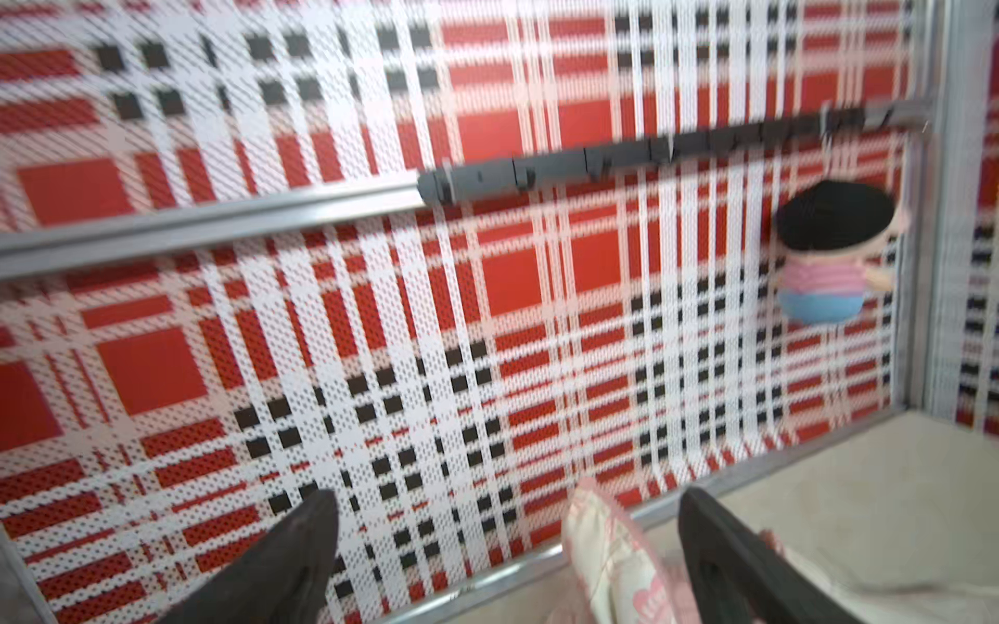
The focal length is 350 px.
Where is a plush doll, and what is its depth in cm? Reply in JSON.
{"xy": [837, 222], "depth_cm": 42.3}
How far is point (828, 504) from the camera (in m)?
0.450
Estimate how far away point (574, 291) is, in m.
0.446
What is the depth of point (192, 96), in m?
0.296
